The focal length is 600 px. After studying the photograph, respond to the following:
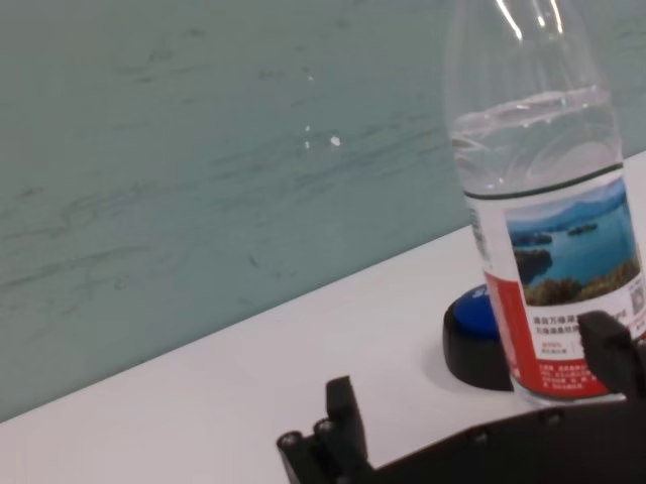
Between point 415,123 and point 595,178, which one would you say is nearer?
point 595,178

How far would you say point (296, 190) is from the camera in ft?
1.766

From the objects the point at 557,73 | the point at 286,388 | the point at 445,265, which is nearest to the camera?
the point at 286,388

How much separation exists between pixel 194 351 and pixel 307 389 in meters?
0.151

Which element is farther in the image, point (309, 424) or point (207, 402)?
point (207, 402)

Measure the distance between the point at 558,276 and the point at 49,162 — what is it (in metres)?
0.387

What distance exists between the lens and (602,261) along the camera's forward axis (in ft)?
0.749

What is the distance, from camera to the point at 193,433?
38.6 centimetres

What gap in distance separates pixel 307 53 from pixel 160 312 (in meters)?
0.252

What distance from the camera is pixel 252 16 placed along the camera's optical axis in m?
0.496

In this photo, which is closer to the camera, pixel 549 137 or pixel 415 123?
pixel 549 137

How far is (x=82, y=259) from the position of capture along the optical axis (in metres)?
0.486

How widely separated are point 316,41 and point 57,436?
14.56 inches

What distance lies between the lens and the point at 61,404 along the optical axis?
485mm

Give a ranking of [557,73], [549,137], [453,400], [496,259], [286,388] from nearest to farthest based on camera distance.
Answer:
[549,137], [496,259], [453,400], [286,388], [557,73]

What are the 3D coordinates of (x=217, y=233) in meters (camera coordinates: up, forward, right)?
(0.017, 0.521, -0.097)

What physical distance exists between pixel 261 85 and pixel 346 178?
0.112 meters

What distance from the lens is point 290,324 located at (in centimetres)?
50.4

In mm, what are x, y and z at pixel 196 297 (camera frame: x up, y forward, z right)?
(-39, 525, -116)

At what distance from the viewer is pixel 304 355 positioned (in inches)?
17.40

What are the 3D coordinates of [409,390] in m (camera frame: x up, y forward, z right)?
(-0.081, 0.359, 0.046)

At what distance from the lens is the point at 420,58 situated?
556mm

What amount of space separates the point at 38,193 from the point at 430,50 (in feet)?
1.165
